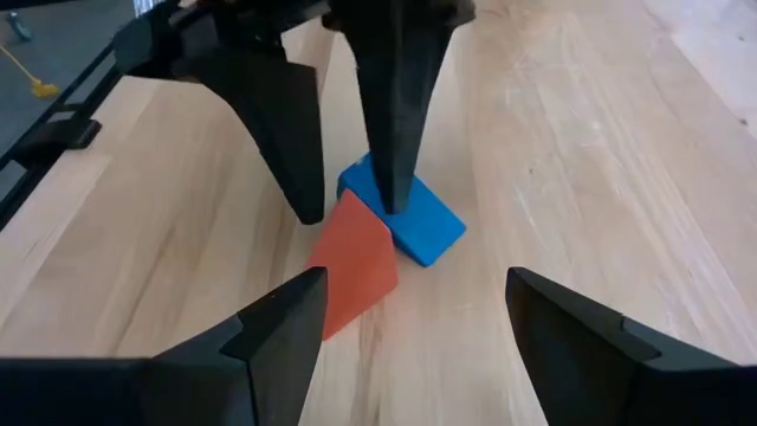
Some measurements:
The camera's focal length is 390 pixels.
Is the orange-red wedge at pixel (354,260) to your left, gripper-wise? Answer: yes
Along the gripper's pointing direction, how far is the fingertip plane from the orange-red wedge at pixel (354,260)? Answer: 36 mm
